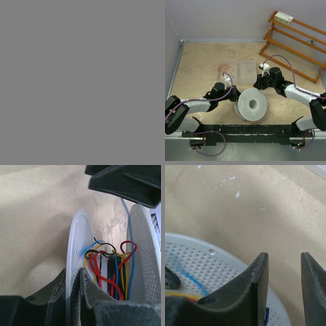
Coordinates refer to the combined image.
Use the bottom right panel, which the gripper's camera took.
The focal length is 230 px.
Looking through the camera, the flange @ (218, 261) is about 18.2cm away.
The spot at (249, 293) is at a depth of 8.3cm.
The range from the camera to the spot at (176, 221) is 31.8cm.
